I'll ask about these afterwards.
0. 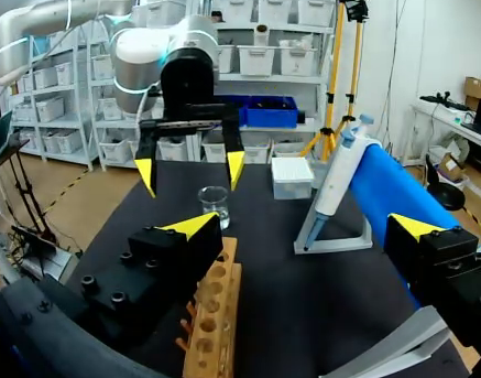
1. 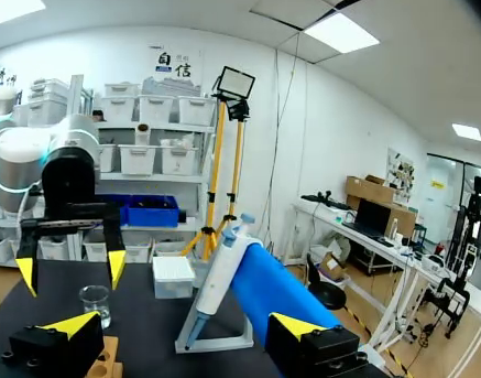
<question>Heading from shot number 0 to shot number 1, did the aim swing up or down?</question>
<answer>up</answer>
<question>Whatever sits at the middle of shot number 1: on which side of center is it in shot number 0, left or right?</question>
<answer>right</answer>
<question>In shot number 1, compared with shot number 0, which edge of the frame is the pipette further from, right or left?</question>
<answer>right</answer>
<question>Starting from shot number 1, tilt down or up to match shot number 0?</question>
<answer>down</answer>
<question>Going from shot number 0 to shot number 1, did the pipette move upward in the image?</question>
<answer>no</answer>
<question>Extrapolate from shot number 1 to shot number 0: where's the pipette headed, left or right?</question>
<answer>right</answer>
